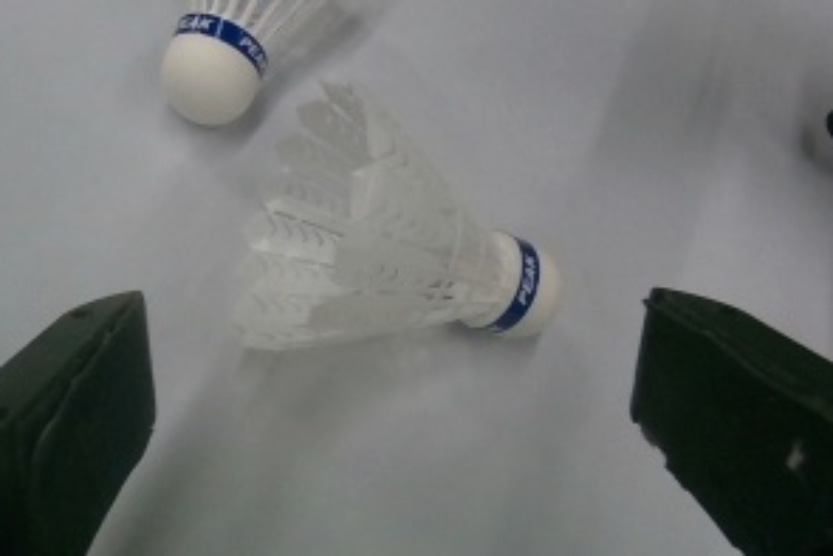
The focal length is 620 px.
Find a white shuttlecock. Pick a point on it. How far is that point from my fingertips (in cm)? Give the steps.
Where the fingertips would meet: pixel (386, 325), depth ≈ 11.4 cm
White shuttlecock: pixel (371, 263), depth ≈ 11.9 cm
Forward = object depth - fingertip depth = 11.9 - 11.4 = 0.5 cm
Right of the fingertips ≈ -0.2 cm
Down from the fingertips ≈ -1.1 cm
Distance = √(forward² + right² + down²) = √(0.5² + (-0.2)² + (-1.1)²) = 1.2 cm
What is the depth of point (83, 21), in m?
0.182
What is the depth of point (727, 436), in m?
0.076
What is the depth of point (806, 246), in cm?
21.9
